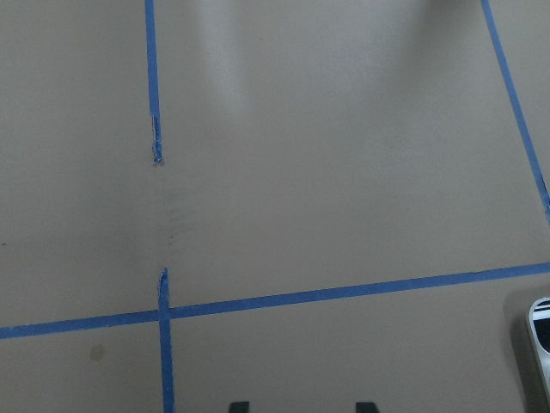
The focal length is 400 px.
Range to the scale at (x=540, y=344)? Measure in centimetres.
36.0 centimetres.
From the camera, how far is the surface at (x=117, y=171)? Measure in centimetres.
39.7 centimetres.
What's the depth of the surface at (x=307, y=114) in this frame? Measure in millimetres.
427 millimetres.
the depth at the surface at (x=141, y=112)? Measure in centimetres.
41.5 centimetres.
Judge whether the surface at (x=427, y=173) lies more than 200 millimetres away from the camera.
Yes.
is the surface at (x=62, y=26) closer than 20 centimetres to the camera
No.
